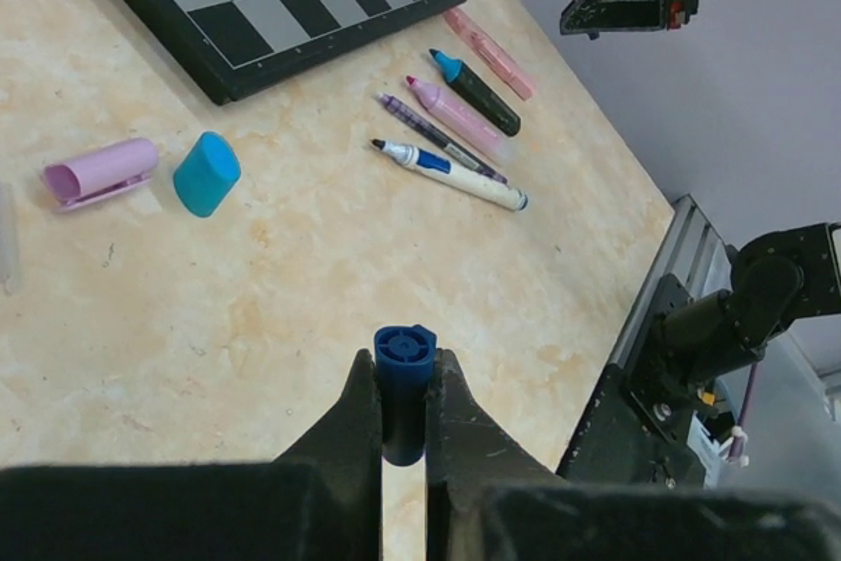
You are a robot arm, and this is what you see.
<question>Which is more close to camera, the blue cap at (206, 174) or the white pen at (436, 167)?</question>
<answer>blue cap</answer>
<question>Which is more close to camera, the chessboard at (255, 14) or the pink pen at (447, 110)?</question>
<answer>chessboard</answer>
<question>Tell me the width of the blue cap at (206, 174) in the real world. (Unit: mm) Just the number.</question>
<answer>24</answer>
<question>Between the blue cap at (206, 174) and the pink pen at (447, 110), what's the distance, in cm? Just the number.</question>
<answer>23.0</answer>
